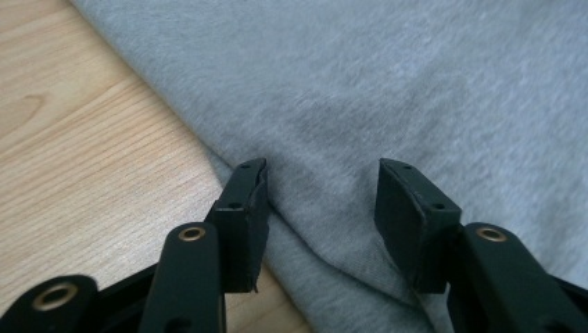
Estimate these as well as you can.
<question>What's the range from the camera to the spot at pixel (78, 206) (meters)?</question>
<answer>0.111 m</answer>
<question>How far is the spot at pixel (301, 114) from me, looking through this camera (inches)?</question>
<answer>4.2 in</answer>
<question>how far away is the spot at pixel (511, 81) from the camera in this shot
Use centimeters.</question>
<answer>12.2 cm</answer>
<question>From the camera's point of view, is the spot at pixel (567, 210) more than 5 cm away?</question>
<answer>yes</answer>
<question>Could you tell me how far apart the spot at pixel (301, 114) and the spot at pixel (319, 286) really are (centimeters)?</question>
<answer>5.8 cm</answer>
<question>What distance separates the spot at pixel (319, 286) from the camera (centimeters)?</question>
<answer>8.6 cm</answer>
